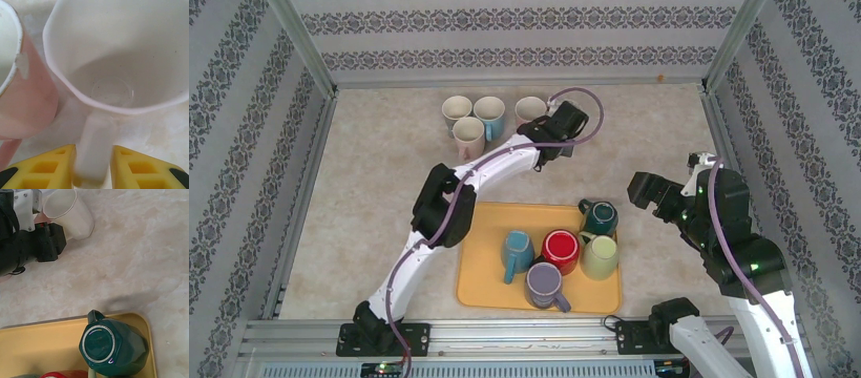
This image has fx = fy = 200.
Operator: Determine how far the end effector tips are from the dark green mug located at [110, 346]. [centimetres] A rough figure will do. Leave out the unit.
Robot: 17
